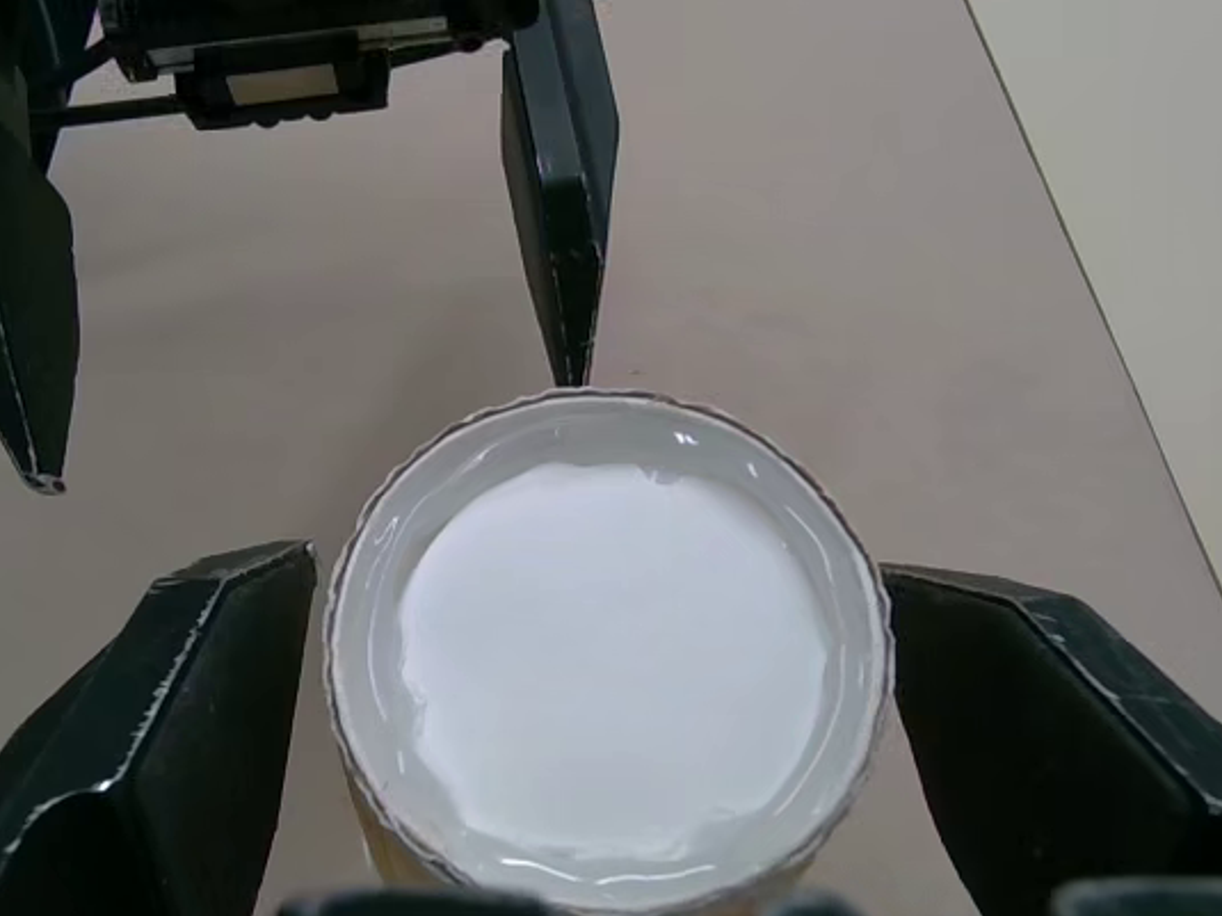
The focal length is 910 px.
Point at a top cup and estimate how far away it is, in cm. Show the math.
Location: (608, 645)
Endpoints: (343, 553), (858, 785)
Span in the image = √((858 - 343)² + (785 - 553)²) = 565 px
Physical span ≈ 5.4 cm
Distance = focal length · physical span / span in the image = 910 · 5.4 / 565 = 8.7 cm
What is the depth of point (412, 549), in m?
0.093
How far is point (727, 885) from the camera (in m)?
0.074
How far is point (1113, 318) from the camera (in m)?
0.324
